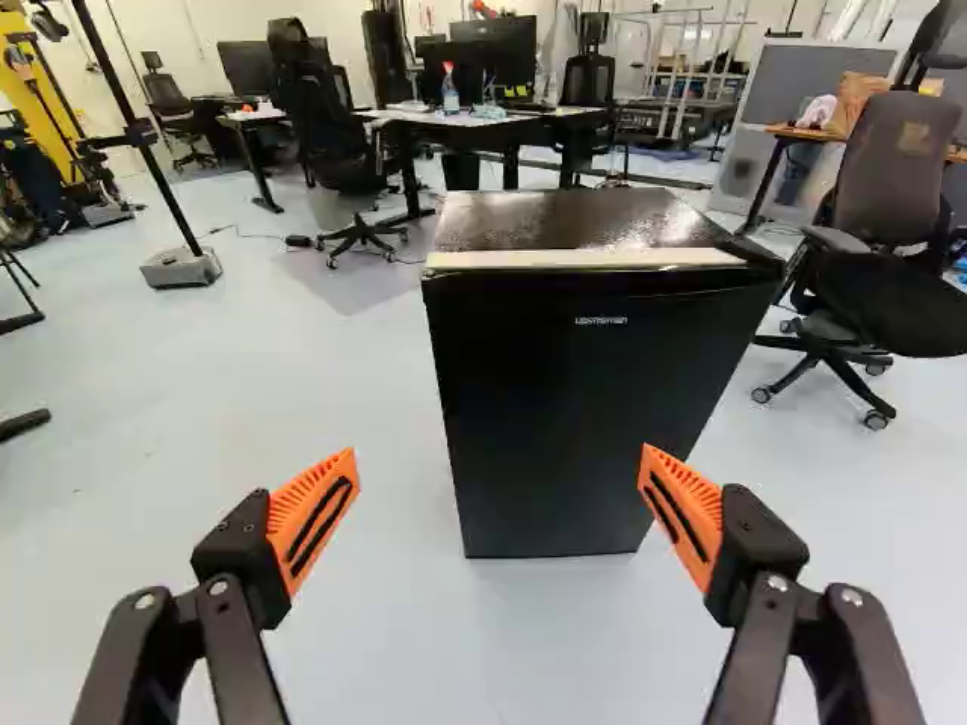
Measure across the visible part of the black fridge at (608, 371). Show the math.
Physical size ≈ 45.3 cm
Endpoints: (438, 376), (734, 368)
Size in pixels = √((734 − 438)² + (376 − 368)²) = 296 px
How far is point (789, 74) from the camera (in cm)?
241.7
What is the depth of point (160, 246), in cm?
275.9
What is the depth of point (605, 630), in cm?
82.2
